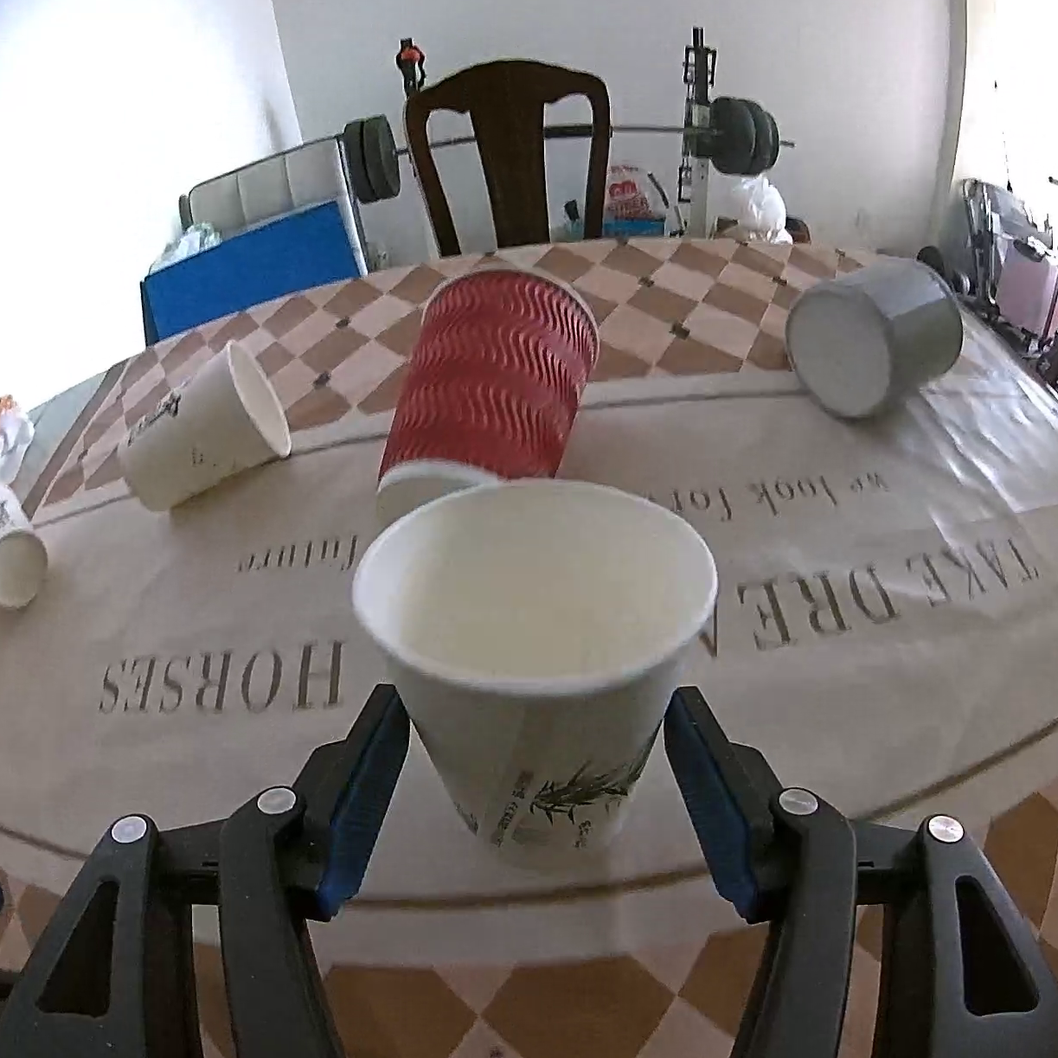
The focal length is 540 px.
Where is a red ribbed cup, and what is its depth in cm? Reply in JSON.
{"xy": [492, 385], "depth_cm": 19.0}
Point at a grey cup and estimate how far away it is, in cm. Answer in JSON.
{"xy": [872, 343], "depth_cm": 21.4}
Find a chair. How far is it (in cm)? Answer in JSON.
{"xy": [509, 160], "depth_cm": 87.4}
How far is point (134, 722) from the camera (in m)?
0.186
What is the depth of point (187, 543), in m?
0.248
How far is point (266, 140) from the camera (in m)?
1.211
